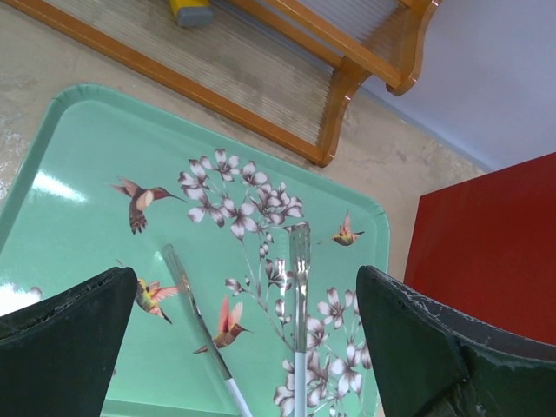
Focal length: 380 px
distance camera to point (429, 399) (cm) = 8.7
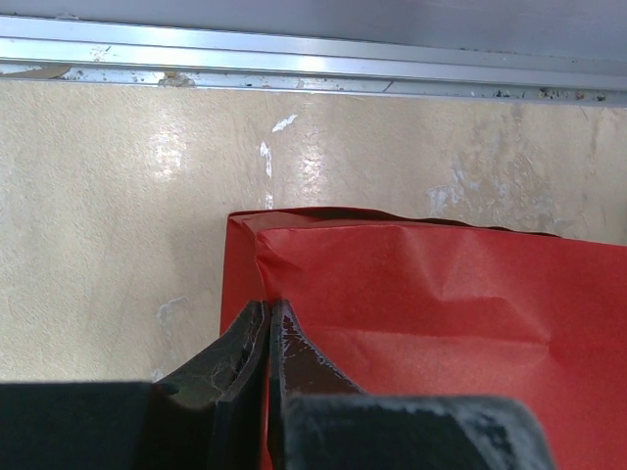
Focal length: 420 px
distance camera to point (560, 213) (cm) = 27.8
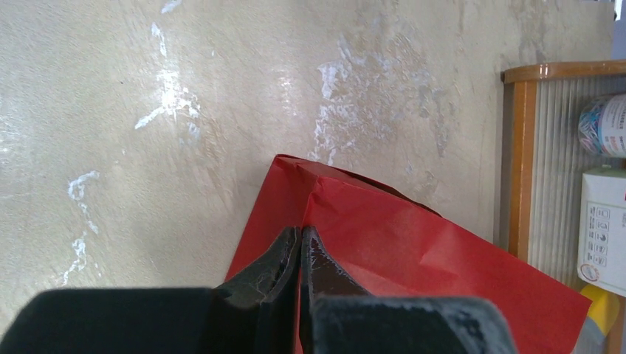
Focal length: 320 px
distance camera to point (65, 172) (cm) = 16.6
